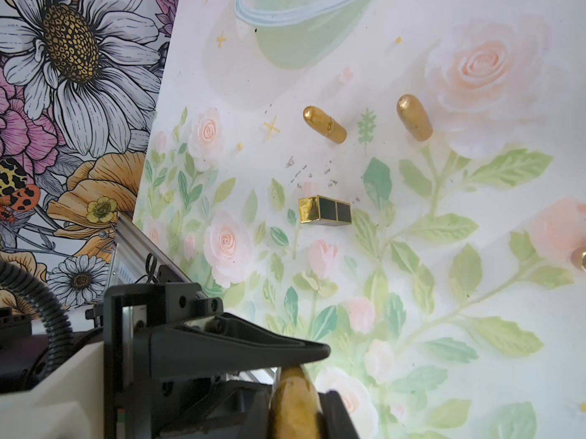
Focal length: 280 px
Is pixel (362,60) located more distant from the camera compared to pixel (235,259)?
No
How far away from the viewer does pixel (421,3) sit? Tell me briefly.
The camera is 30.3 cm from pixel (421,3).
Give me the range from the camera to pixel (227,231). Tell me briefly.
Around 45.2 cm.
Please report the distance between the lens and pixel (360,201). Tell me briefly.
The depth is 32.6 cm.
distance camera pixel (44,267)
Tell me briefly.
58.3 cm.
